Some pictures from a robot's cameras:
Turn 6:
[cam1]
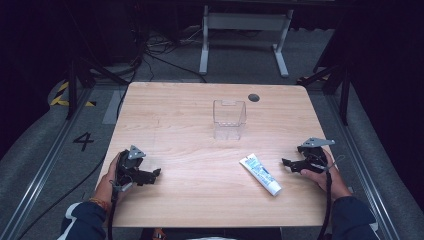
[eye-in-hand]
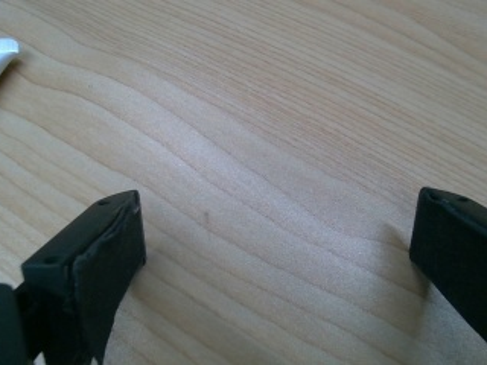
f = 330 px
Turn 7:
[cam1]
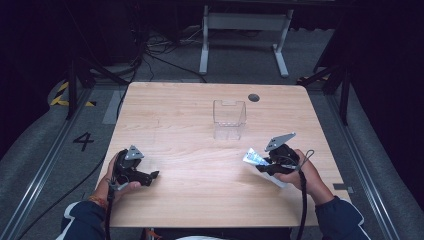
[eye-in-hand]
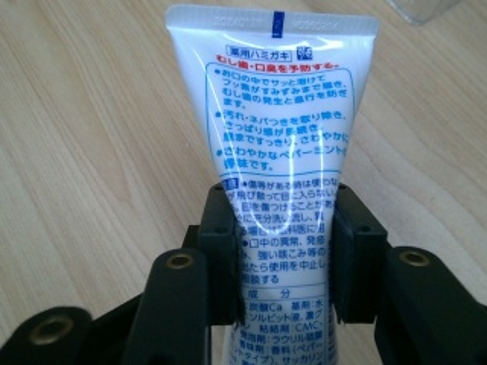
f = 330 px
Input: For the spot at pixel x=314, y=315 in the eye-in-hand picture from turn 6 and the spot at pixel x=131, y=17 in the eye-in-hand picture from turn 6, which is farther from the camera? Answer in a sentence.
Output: Seen from the camera, of the spot at pixel x=314, y=315 in the eye-in-hand picture from turn 6 and the spot at pixel x=131, y=17 in the eye-in-hand picture from turn 6 the further one is the spot at pixel x=131, y=17 in the eye-in-hand picture from turn 6.
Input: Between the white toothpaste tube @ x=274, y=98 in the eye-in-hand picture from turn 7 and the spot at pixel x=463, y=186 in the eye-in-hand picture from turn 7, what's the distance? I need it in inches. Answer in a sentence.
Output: The distance from the white toothpaste tube @ x=274, y=98 in the eye-in-hand picture from turn 7 to the spot at pixel x=463, y=186 in the eye-in-hand picture from turn 7 is 4.8 in.
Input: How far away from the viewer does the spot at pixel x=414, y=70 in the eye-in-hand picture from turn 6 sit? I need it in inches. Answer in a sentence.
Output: The image puts the spot at pixel x=414, y=70 in the eye-in-hand picture from turn 6 at a depth of 5.4 in.
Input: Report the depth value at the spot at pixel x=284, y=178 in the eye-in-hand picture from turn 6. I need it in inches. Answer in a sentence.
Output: The range from the camera to the spot at pixel x=284, y=178 in the eye-in-hand picture from turn 6 is 4.5 in.
